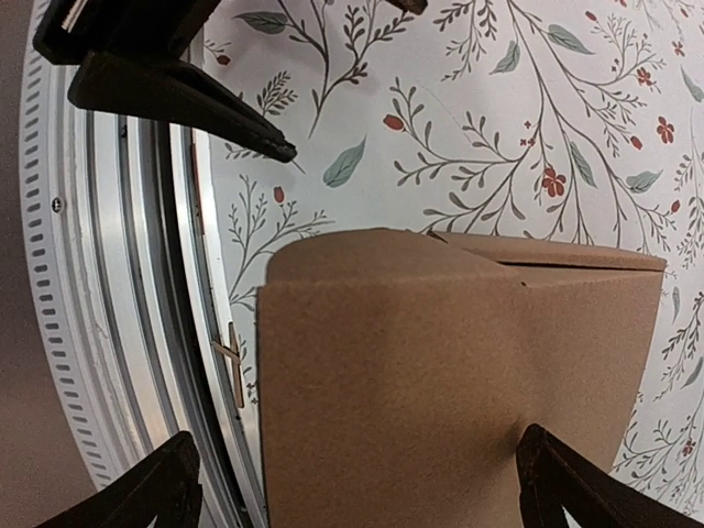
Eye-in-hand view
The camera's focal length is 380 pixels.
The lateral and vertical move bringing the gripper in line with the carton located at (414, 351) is 1 centimetre to the right and 4 centimetres up.
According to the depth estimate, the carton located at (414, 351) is 8 centimetres from the camera.
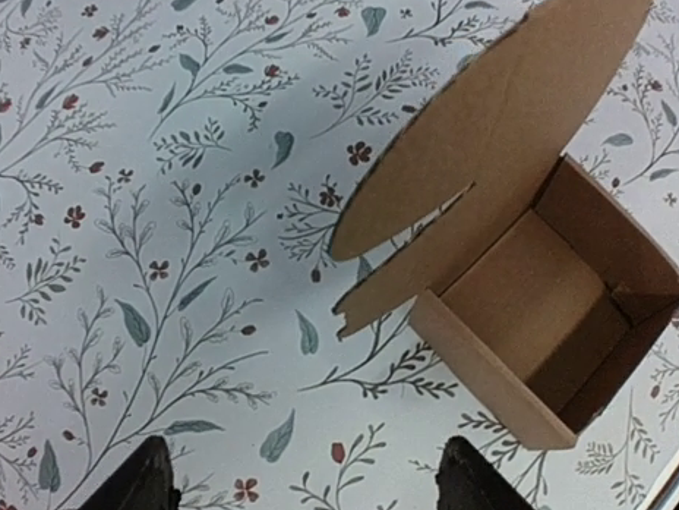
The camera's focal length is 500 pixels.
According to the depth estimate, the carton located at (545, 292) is 26 centimetres from the camera.
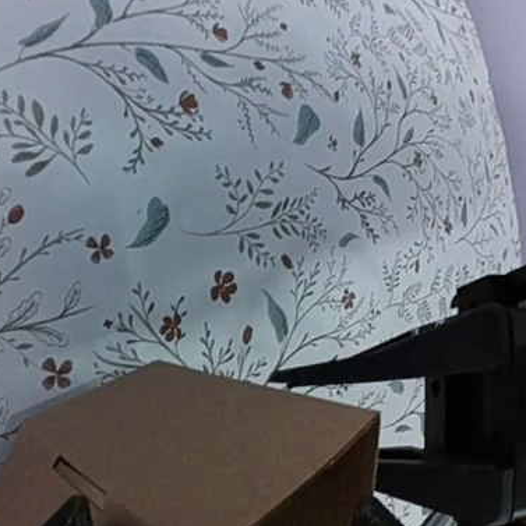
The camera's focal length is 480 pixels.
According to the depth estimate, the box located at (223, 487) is 10 centimetres from the camera.
